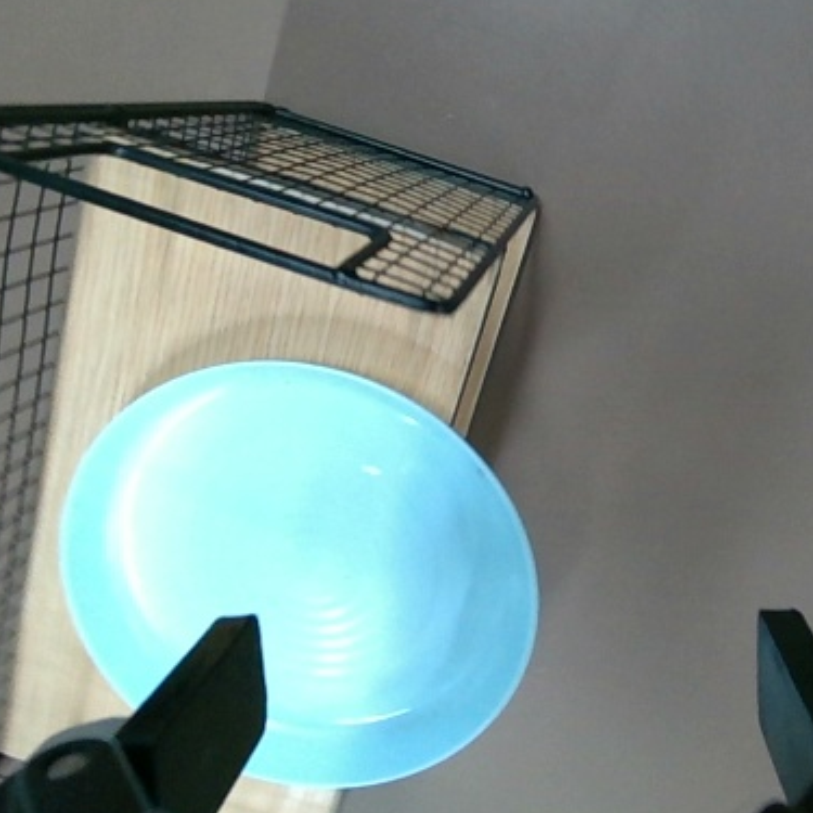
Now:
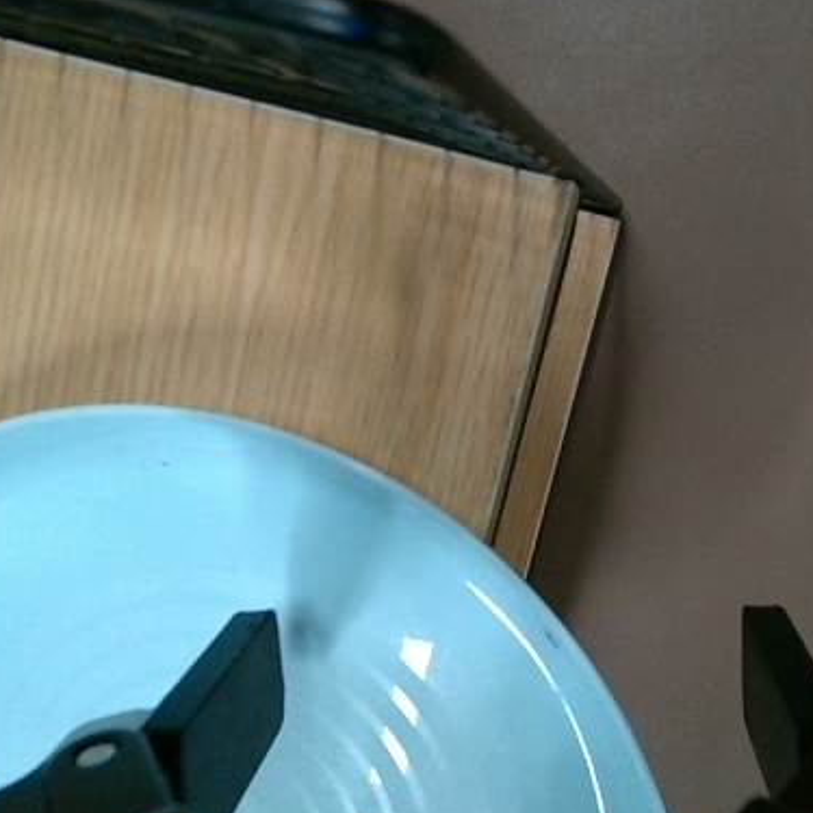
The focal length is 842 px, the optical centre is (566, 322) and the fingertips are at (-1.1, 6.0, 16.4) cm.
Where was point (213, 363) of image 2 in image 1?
[313, 333]
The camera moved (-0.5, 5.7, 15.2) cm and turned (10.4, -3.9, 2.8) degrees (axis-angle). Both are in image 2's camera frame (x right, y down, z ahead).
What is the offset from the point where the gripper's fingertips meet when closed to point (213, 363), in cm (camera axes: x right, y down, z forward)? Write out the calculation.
In image 1: (313, 333)
Lens distortion: small
With the camera's turn undone = (313, 333) rotated by (-10.4, 3.9, -2.8) degrees = (375, 497)
Parallax in x = 375 − 213 = 162 px
Pixels from centre = 375 − 566 = -191 px
Depth = (focal length × move right − pixels from centre × move ahead) ÷ parallax = (842 × (-0.5) − (-191) × 15.2) ÷ 162 = (-421 − (-2903.2)) ÷ 162 = 2482.2 ÷ 162 = 15.3 cm
Right of the camera = (x − centre x) × depth ÷ focal length = (213 − 566) × 15.3 ÷ 842 = -6.4 cm
Down from the camera = (y − centre y) × depth ÷ focal length = (363 − 322) × 15.3 ÷ 842 = 0.7 cm
From the fingertips = (right, down, depth) − fingertips = (-6.4, 0.7, 15.3) − (-1.1, 6.0, 16.4) = (-5.3, -5.3, -1.1) cm
If I closed now, would that point be between the fingertips? no
